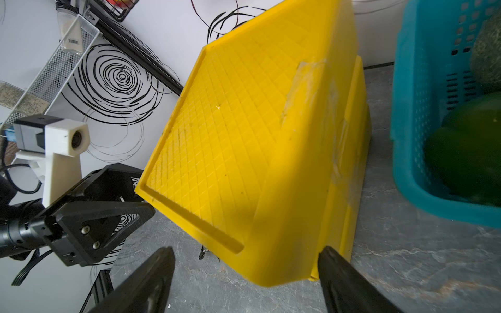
Question: I'd like to know the vertical offset, gripper frame, from my fingers' line to the basket @ 434,82. Measure in cm.
Answer: up by 6.5

Question: Should the end effector go left or right so it's aligned with the basket @ 434,82?
Answer: right

Question: Along the approach axis only, how far from the fingertips to the basket @ 434,82? Measure in cm. Number only.
Answer: 20.3

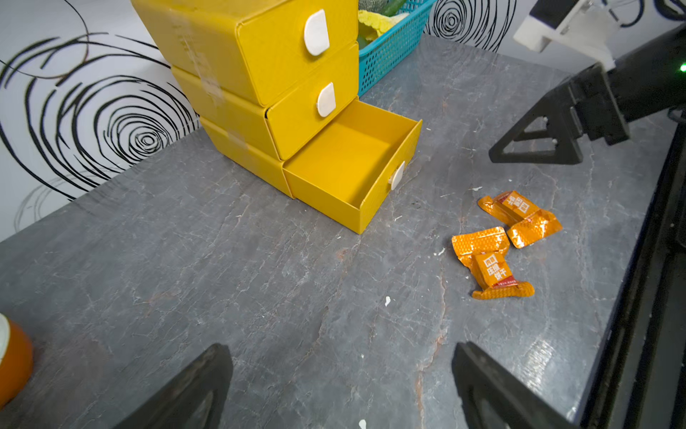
Question: I'd like to know the vertical offset, gripper frame, from my fingers' line to the top white tab handle @ 318,45. Measure in cm.
Answer: up by 12.8

Question: Should the end effector go left or right so it's aligned with the yellow drawer @ 277,128?
Answer: left

Question: Along the approach axis only, how far from the fingertips to the yellow drawer @ 277,128? Measure in cm. Number only.
Answer: 24.0

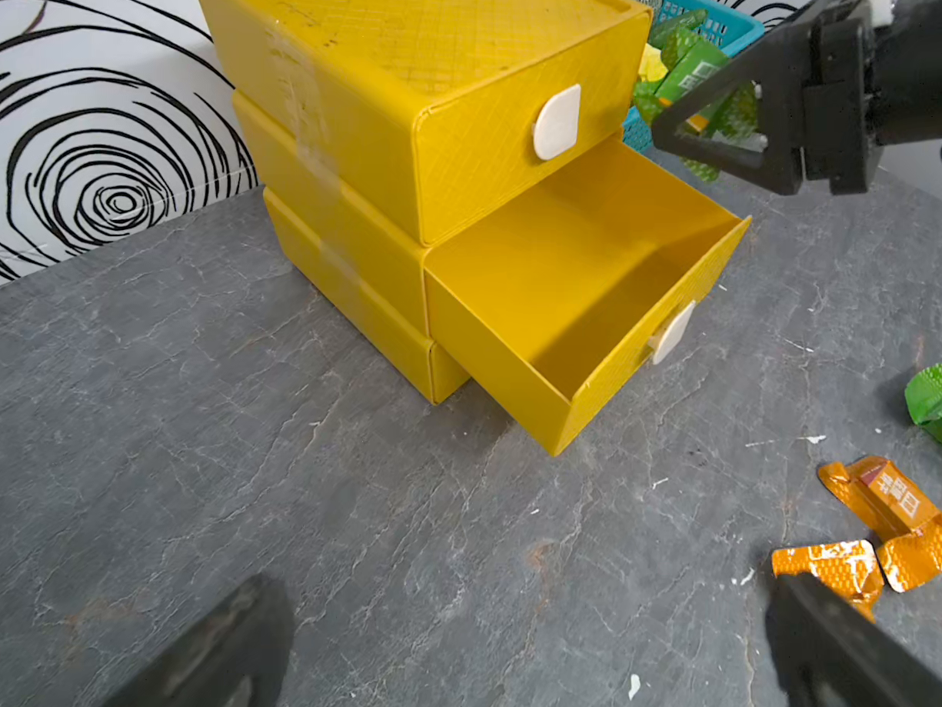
Question: Should the end effector go left or right so it's aligned with the drawer @ 559,289?
Answer: right

Question: Along the approach axis only, how far from the fingertips to the drawer @ 559,289? Measure in cm. Number only.
Answer: 26.2

